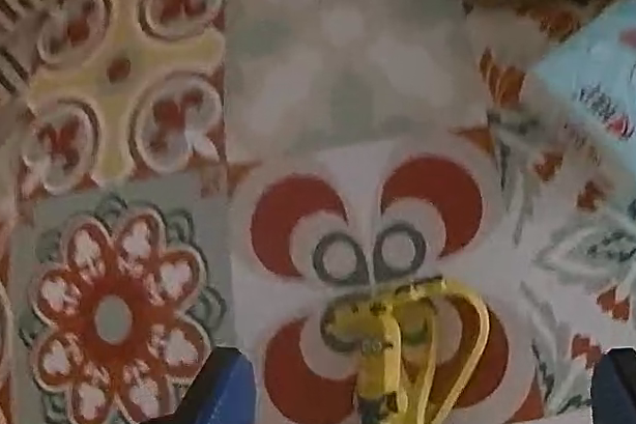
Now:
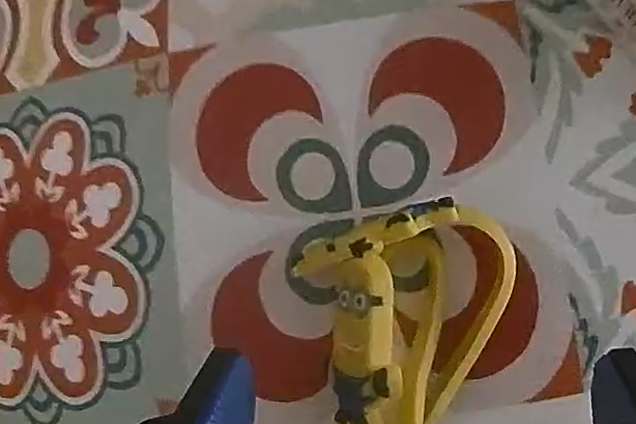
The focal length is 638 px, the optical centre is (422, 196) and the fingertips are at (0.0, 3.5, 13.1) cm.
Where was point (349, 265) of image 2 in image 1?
[368, 321]
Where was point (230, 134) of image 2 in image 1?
[276, 227]
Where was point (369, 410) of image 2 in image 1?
[383, 423]
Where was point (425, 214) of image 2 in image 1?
[423, 285]
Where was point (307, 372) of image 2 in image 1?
[336, 404]
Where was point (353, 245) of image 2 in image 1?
[372, 307]
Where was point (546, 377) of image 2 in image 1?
[515, 406]
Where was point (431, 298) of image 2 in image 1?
[428, 349]
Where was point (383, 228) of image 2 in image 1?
[392, 295]
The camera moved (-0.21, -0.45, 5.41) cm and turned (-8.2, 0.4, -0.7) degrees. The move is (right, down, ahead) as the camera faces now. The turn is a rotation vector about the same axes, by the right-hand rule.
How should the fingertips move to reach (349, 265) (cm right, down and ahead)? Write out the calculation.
Same point in image 1: (368, 321)
Lens distortion: small
Without the rotation = (368, 321) rotated by (8.2, -0.4, 0.7) degrees = (364, 228)
Shift in y = 228 - 265 = -37 px
Pixels from centre = 228 - 196 = 32 px
Depth = (focal length * move down - pixels from centre * move ahead) / shift = (638 * (-0.45) - 32 * 5.41) / (-37) = (-287.1 - 173.12) / (-37) = -460.22 / (-37) = 12.4 cm
Right of the camera = (x - centre x) * depth / focal length = (349 - 422) * 12.4 / 638 = -1.4 cm
Down from the camera = (y - centre y) * depth / focal length = (265 - 196) * 12.4 / 638 = 1.3 cm
Offset = (right, down, depth) - fingertips = (-1.4, 1.3, 12.4) - (0.0, 3.5, 13.1) = (-1.4, -2.2, -0.7) cm
Between the fingers? no
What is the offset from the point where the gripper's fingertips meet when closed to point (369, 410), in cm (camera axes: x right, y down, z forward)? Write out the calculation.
Same point in image 1: (383, 423)
Lens distortion: small
Without the rotation = (383, 423) rotated by (8.2, -0.4, 0.7) degrees = (378, 324)
Shift in y = 324 - 410 = -86 px
Pixels from centre = 324 - 196 = 128 px
Depth = (focal length * move down - pixels from centre * move ahead) / shift = (638 * (-0.45) - 128 * 5.41) / (-86) = (-287.1 - 692.48) / (-86) = -979.58 / (-86) = 11.4 cm
Right of the camera ~ -1.0 cm
Down from the camera ~ 4.0 cm
Offset = (right, down, depth) - fingertips = (-1.0, 4.0, 11.4) - (0.0, 3.5, 13.1) = (-1.0, 0.5, -1.7) cm
Between the fingers? yes
